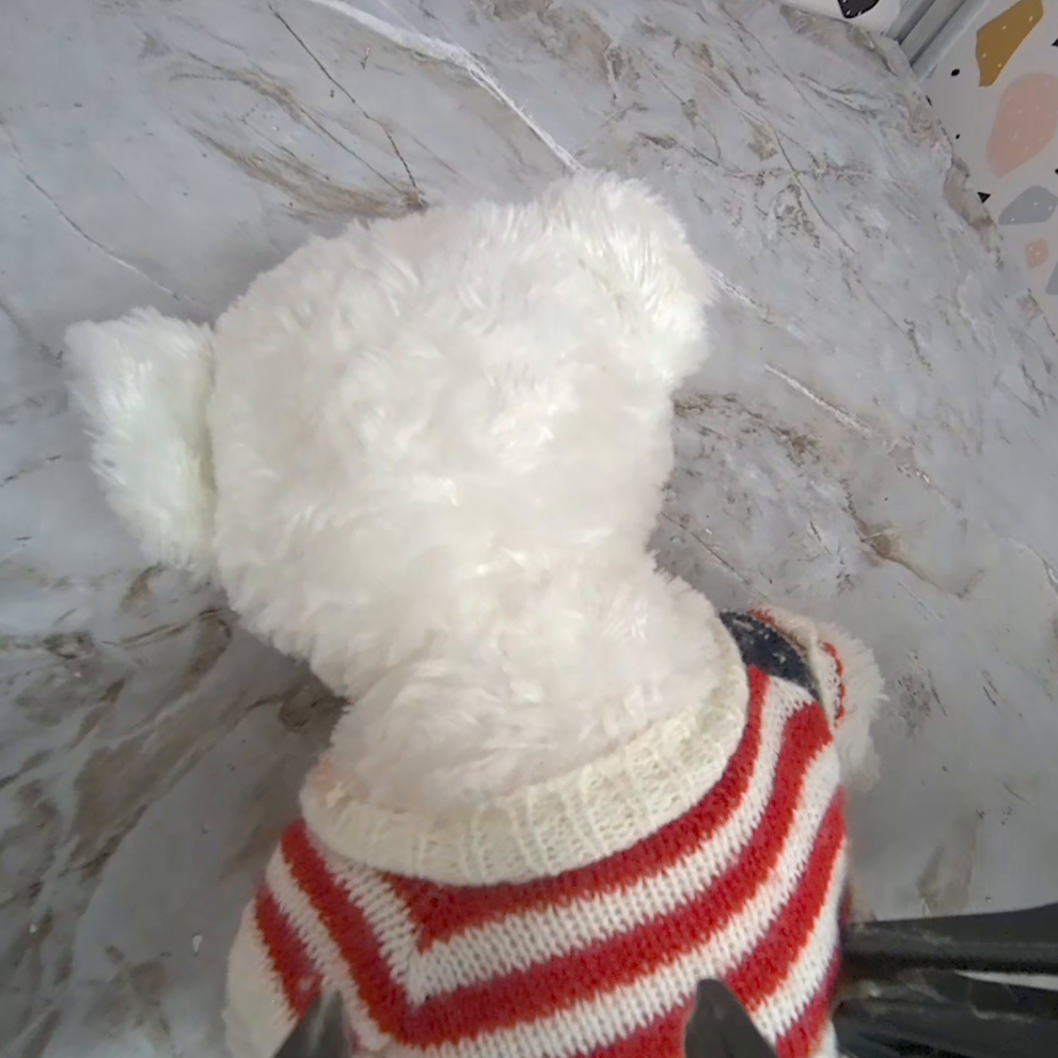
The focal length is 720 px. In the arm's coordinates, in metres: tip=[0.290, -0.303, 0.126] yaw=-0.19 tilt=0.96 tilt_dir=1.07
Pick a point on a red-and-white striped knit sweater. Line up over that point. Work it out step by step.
Red-and-white striped knit sweater: pixel (521, 993)
Where the gripper would land: (415, 1023)
Error right in the image: about 0.016 m
Error up in the image: about 0.004 m
Image right, in the arm's axes = (cos(yaw), sin(yaw)) = (cos(-0.19), sin(-0.19)) = (0.982, -0.189)
Image up, in the arm's axes = (-sin(yaw), cos(yaw)) = (0.189, 0.982)
Move = error right * image right + error up * image up = 0.016 * (0.982, -0.189) + 0.004 * (0.189, 0.982) = (0.016, 0.001) m
Goal = tip + move = (0.290, -0.303) + (0.016, 0.001) = (0.306, -0.302) m
Distance to move = sqrt(0.016^2 + 0.001^2) = 0.016 m
Lined up before moving (within 0.02 m)? 0.016 < 0.02, so yes
